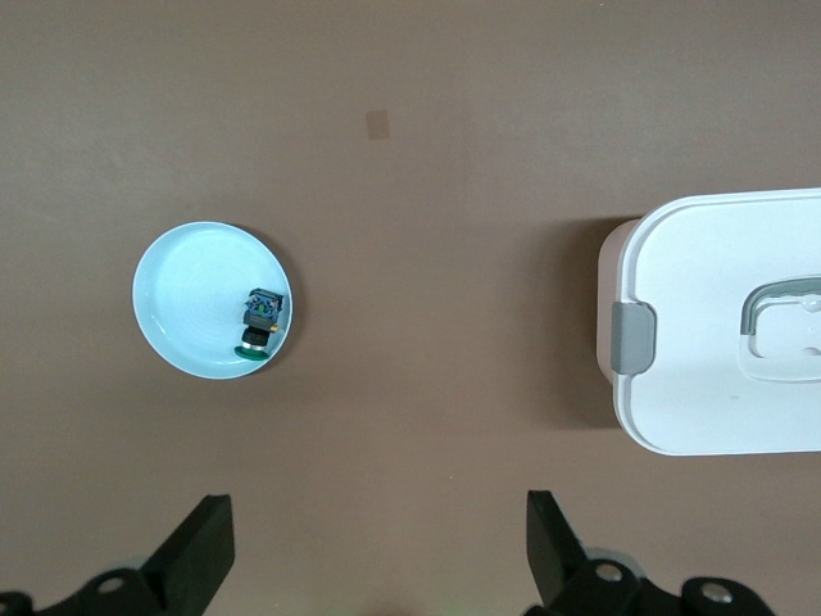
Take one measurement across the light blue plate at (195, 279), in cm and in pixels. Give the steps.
True span ≈ 18.3 cm
Edge pixels: (158, 353), (264, 247)
Span in the image = √((264 - 158)² + (353 - 247)²) = 150 px
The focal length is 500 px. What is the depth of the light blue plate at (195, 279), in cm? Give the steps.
Distance = focal length · true span / span in the image = 500 · 18.3 / 150 = 61.0 cm
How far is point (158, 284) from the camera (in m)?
0.58
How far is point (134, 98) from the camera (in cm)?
54.4
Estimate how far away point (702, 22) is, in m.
0.52
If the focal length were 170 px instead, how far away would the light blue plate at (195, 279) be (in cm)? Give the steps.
Distance = focal length · true span / span in the image = 170 · 18.3 / 150 = 20.7 cm
